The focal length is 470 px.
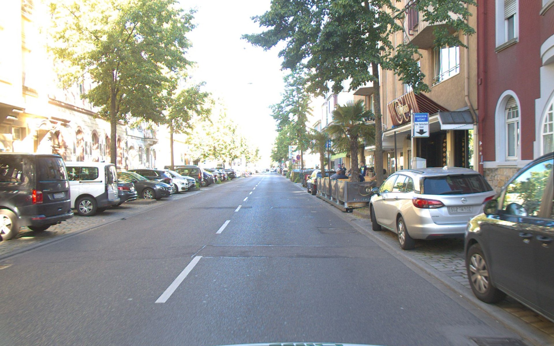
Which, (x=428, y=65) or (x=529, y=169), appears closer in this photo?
(x=529, y=169)

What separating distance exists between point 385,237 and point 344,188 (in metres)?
6.78

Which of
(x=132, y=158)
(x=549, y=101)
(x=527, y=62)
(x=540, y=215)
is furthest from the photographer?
(x=132, y=158)

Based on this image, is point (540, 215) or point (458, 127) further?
point (458, 127)

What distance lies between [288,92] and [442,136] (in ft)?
99.3

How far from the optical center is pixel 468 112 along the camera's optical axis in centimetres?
1685

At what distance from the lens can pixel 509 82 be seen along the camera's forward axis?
14.4m

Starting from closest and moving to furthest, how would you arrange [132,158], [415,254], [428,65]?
[415,254], [428,65], [132,158]

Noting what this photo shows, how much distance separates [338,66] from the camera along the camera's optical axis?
1694cm

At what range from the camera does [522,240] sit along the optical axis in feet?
14.4

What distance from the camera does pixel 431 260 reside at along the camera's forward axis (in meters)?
7.79

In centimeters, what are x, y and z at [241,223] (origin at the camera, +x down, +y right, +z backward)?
(141, -111, -1304)

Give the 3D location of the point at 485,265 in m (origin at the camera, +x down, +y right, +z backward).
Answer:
(1.07, 2.39, -5.47)

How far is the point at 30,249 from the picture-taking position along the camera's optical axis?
956cm

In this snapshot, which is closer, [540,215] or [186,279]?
[540,215]

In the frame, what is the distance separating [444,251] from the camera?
844cm

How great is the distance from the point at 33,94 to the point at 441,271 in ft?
77.5

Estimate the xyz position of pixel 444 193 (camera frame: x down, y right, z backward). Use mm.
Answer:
(393, 2891, -8266)

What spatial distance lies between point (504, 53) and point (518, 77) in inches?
47.2

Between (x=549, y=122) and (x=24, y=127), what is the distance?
23045mm

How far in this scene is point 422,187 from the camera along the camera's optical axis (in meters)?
8.57

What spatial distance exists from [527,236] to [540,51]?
33.9ft

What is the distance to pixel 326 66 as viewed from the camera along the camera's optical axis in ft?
53.4
